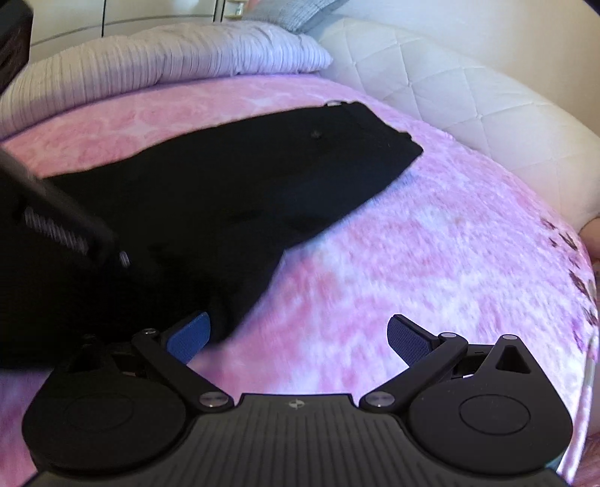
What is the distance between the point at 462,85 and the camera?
1.802 ft

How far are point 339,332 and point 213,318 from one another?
0.077 meters

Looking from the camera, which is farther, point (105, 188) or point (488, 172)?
point (488, 172)

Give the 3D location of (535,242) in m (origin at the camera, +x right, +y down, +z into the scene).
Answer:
(0.350, -0.009, 0.294)

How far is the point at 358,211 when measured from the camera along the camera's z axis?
10.62 inches

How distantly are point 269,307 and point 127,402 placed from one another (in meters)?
0.128

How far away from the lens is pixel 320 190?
23.9 centimetres

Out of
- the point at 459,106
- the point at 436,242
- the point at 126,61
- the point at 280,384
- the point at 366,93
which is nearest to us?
the point at 280,384

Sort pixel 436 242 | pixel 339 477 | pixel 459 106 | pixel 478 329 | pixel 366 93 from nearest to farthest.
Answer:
pixel 339 477
pixel 478 329
pixel 436 242
pixel 459 106
pixel 366 93

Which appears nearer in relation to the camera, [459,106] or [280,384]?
[280,384]

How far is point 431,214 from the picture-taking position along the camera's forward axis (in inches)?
11.48

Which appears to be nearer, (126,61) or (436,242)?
(436,242)

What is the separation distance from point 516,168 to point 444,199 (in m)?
0.422

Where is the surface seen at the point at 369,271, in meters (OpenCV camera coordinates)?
(0.057, 0.018, 0.211)

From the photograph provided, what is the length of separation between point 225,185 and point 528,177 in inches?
27.44

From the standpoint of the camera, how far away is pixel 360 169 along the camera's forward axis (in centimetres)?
27.8

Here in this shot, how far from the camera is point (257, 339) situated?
155 millimetres

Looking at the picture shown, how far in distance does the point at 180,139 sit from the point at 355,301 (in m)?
0.250

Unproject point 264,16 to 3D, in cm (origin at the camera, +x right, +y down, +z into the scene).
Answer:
(-11.7, -85.6, 75.2)

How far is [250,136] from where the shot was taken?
29.1cm

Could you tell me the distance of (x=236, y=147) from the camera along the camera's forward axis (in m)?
0.275

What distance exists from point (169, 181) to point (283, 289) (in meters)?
0.146

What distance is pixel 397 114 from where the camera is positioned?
1.993 ft
